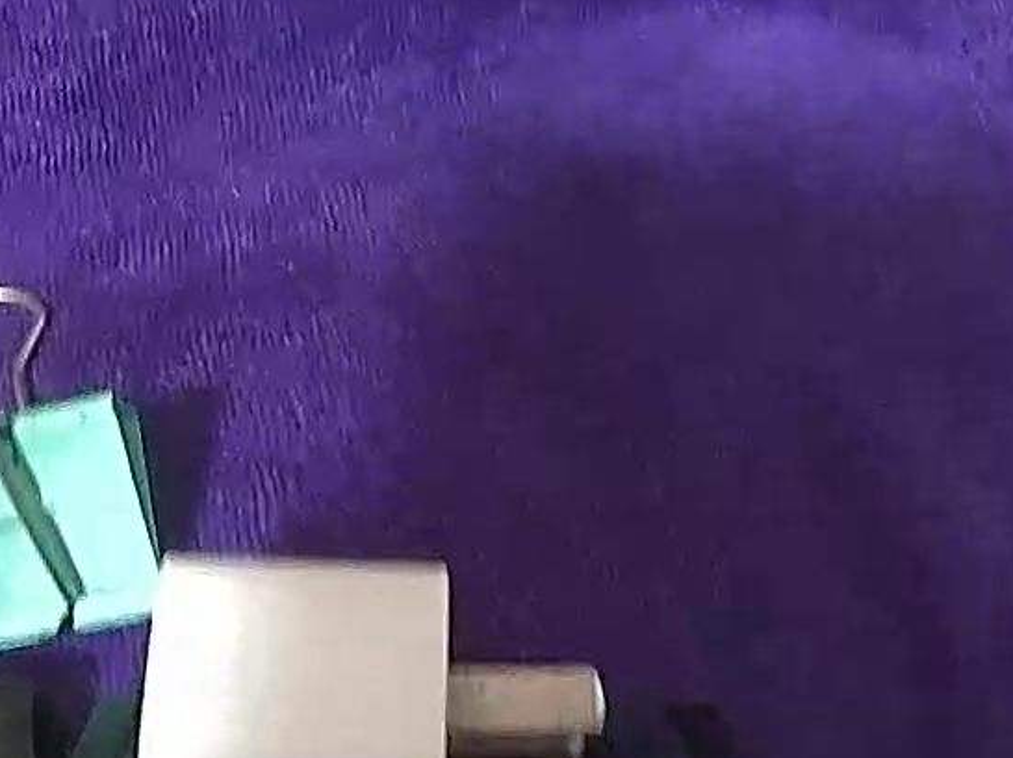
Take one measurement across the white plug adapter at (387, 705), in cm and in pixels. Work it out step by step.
True span ≈ 4.5 cm
Endpoints: (140, 699), (607, 711)
Span in the image = √((607 − 140)² + (711 − 699)²) = 467 px
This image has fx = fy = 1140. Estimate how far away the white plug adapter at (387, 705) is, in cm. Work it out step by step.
Distance from the camera = focal length × true span / span in the image = 1140 × 4.5 / 467 = 11.0 cm
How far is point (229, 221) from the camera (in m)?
0.161
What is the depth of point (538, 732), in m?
0.108
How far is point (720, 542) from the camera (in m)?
0.138
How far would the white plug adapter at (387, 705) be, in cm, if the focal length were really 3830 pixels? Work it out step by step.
Distance from the camera = focal length × true span / span in the image = 3830 × 4.5 / 467 = 36.9 cm
